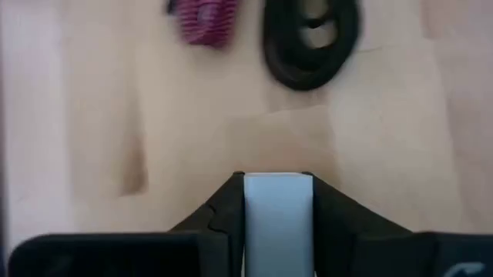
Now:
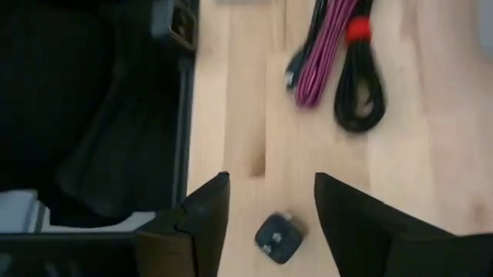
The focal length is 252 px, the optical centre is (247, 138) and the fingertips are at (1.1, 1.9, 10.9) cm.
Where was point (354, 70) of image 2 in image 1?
out of view
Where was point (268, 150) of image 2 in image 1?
[148, 142]
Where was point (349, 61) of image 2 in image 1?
out of view
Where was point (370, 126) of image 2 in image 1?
[332, 72]
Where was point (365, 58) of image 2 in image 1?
out of view
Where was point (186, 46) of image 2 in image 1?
out of view
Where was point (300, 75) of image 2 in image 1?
out of view
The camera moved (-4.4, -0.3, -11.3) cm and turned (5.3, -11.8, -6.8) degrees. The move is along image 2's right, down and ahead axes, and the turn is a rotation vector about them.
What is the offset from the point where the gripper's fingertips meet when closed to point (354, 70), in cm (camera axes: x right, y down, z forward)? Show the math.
Same point in image 1: out of view, so can't triangulate
Depth by eye: about 21.9 cm
Right of the camera = (x - centre x) * depth / focal length = (354 - 247) * 21.9 / 252 = 9.3 cm
Down from the camera = (y - centre y) * depth / focal length = (70 - 138) * 21.9 / 252 = -5.9 cm
Offset = (right, down, depth) - fingertips = (9.3, -5.9, 21.9) - (1.1, 1.9, 10.9) = (8.2, -7.8, 11.0) cm
Between the fingers? no
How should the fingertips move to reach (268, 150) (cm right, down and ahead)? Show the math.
Same point in image 1: (148, 142)
Lens distortion: small
Without the rotation = (148, 142) rotated by (-5.3, 11.8, 6.8) degrees = (203, 156)
Shift in x = 203 - 268 = -65 px
Pixels from centre = 203 - 247 = -44 px
Depth = (focal length * move right - pixels from centre * move ahead) / shift = (252 * (-4.4) - (-44) * (-11.3)) / (-65) = (-1108.8 - 497.2) / (-65) = -1606 / (-65) = 24.7 cm
Right of the camera = (x - centre x) * depth / focal length = (268 - 247) * 24.7 / 252 = 2.1 cm
Down from the camera = (y - centre y) * depth / focal length = (150 - 138) * 24.7 / 252 = 1.2 cm
Offset = (right, down, depth) - fingertips = (2.1, 1.2, 24.7) - (1.1, 1.9, 10.9) = (1.0, -0.7, 13.8) cm
Between the fingers? no
